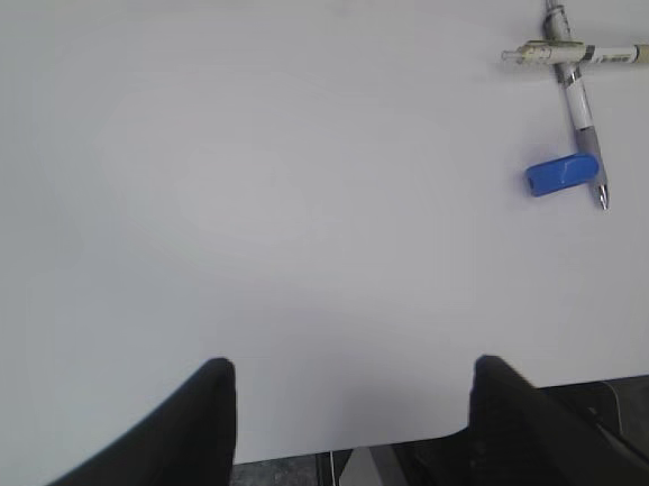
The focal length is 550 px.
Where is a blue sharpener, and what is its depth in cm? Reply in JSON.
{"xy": [550, 176], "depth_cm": 34.4}
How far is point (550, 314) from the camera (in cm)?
37.4
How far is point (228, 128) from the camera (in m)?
0.359
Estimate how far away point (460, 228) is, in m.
0.370
